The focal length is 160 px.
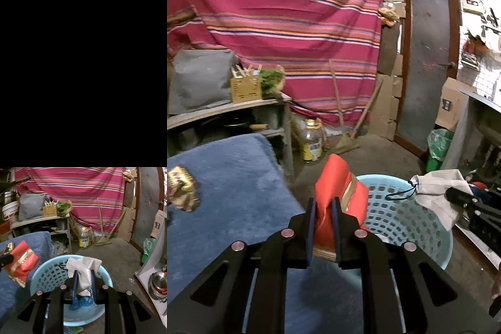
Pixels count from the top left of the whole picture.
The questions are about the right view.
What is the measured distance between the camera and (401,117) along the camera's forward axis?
59.06 inches

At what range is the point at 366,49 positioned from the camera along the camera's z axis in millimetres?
1174

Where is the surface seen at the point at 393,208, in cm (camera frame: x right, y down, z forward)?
(14.7, 10.3, 36.8)

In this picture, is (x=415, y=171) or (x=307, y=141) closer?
(x=307, y=141)

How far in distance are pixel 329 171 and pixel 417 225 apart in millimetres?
298

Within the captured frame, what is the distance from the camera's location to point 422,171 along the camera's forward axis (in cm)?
128.0

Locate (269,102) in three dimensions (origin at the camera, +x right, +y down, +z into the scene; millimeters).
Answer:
(-303, -304, 672)

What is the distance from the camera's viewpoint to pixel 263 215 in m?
0.231

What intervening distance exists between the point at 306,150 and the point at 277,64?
2.122 feet

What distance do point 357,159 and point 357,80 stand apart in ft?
2.407

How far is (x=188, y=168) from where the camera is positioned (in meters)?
0.288

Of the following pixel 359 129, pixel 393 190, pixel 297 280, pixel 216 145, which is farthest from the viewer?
pixel 359 129

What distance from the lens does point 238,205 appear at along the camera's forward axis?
0.780 ft

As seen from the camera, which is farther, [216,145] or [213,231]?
[216,145]

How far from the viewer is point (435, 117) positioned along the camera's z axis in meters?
1.190

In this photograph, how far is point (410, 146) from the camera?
59.91 inches

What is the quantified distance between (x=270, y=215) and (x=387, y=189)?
0.252 metres
